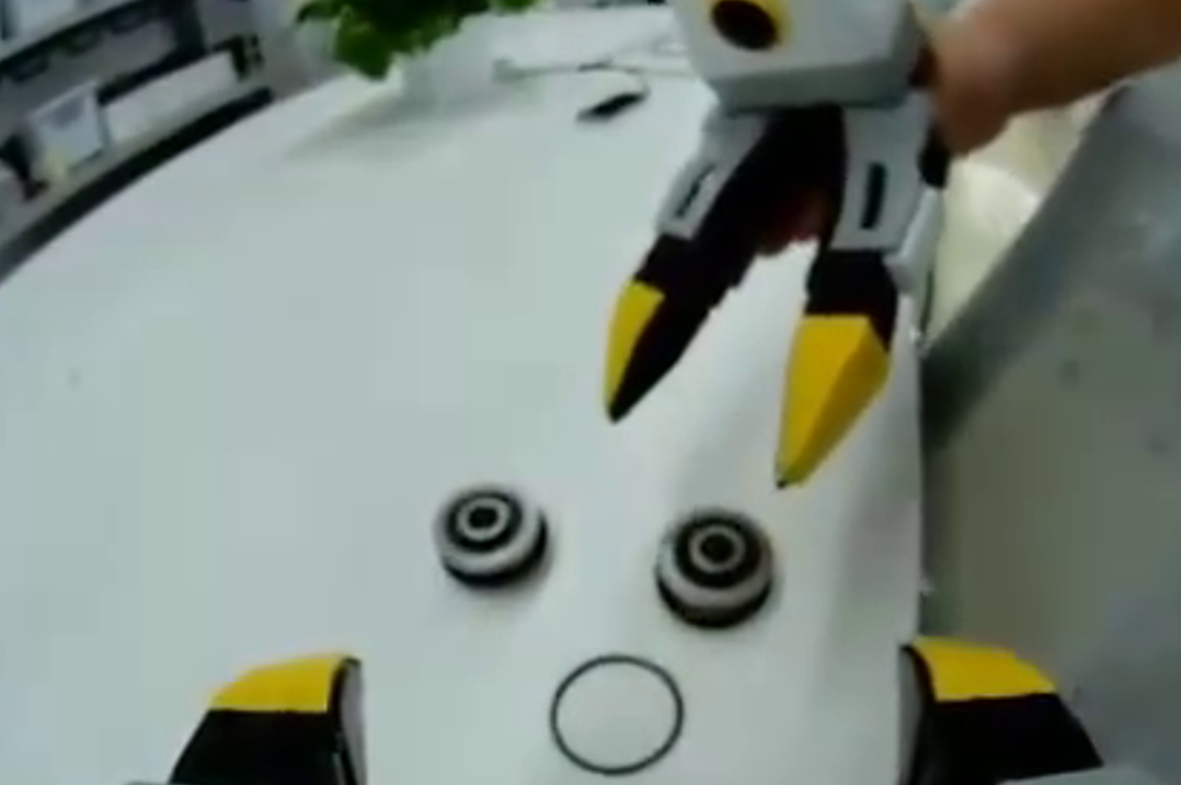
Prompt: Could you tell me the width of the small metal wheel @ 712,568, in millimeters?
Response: 40mm.

